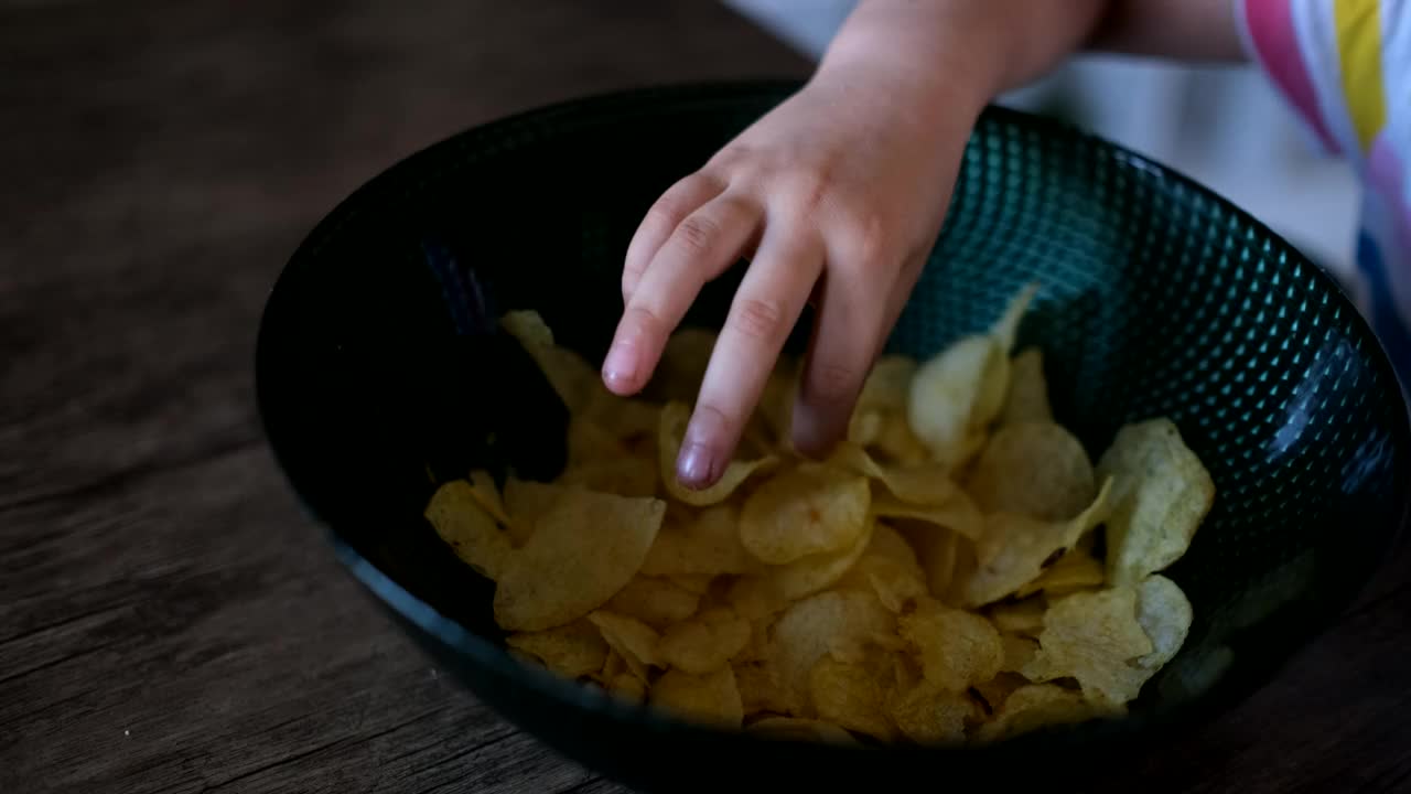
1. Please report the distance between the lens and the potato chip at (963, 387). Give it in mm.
About 502 mm.
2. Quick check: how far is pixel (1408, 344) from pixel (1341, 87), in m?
About 0.080 m.
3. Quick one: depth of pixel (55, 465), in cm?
About 50.2 cm.
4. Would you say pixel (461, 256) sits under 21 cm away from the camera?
No.
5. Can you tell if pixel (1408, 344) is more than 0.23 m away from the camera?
Yes.
